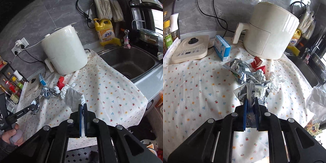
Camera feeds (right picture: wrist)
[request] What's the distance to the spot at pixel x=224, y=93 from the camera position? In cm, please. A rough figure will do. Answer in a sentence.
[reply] The spot at pixel x=224, y=93 has a depth from the camera of 20 centimeters.
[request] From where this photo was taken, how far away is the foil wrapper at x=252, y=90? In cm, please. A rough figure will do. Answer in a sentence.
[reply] Looking through the camera, the foil wrapper at x=252, y=90 is about 12 centimeters away.
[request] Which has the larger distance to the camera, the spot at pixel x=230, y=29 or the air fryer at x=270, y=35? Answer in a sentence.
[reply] From the camera's viewpoint, the farther of the spot at pixel x=230, y=29 and the air fryer at x=270, y=35 is the spot at pixel x=230, y=29.
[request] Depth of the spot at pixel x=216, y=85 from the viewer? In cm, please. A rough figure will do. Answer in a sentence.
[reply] The spot at pixel x=216, y=85 has a depth from the camera of 21 centimeters.
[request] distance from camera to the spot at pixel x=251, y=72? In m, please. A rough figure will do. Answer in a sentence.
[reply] From the viewpoint of this photo, the spot at pixel x=251, y=72 is 0.27 meters away.
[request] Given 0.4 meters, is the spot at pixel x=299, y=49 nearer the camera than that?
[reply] no
